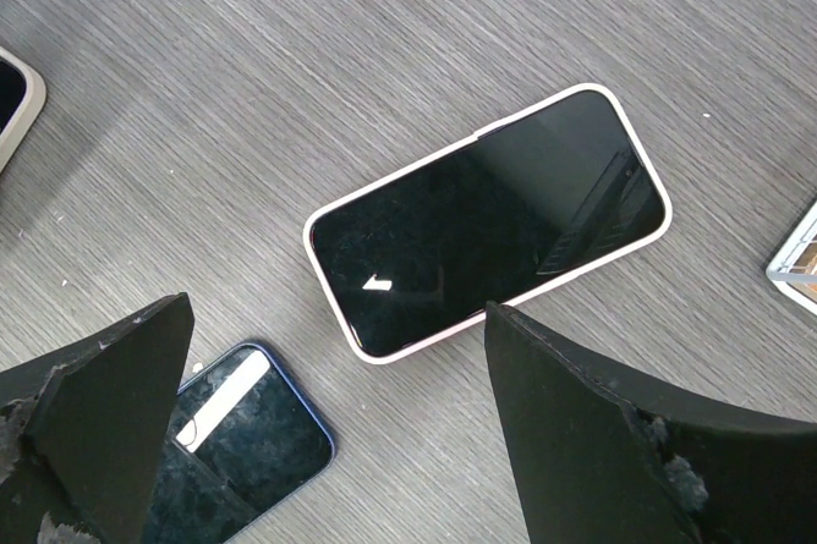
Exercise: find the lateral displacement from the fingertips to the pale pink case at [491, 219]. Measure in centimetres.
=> Right: 6.7cm.
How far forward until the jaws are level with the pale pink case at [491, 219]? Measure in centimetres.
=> Around 7.8cm.
